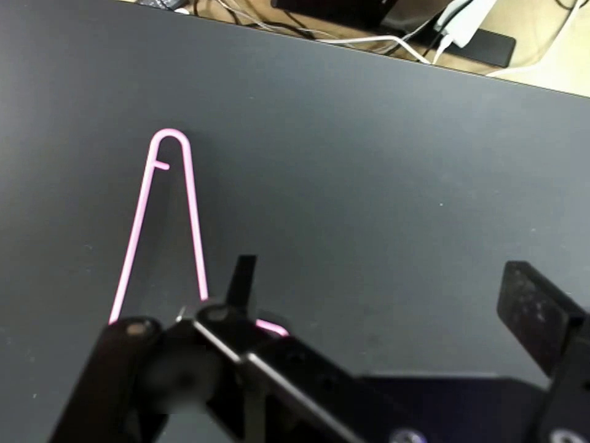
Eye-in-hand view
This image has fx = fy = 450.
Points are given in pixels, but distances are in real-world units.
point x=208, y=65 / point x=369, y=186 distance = 20 centimeters
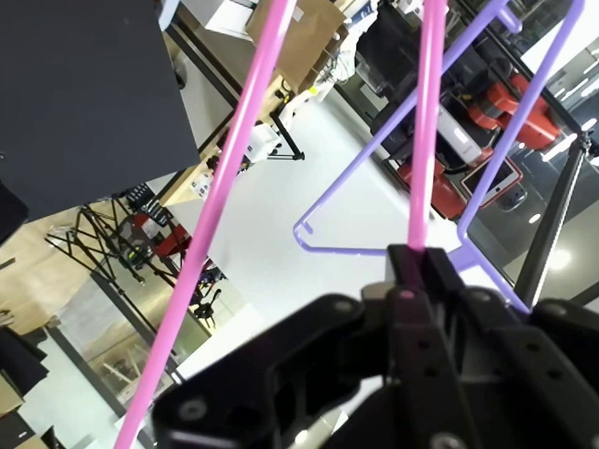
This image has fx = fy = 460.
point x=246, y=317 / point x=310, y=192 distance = 129 centimeters
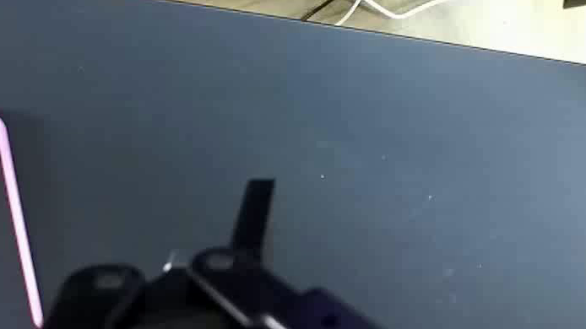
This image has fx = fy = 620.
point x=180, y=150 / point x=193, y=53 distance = 8 centimeters
